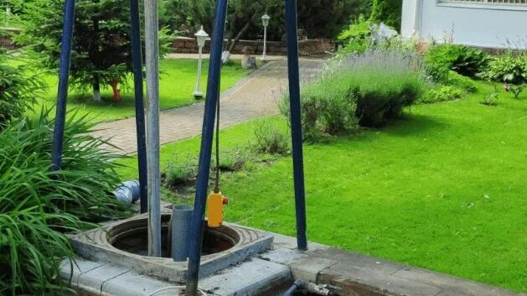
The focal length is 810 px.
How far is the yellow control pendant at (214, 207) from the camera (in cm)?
410.9
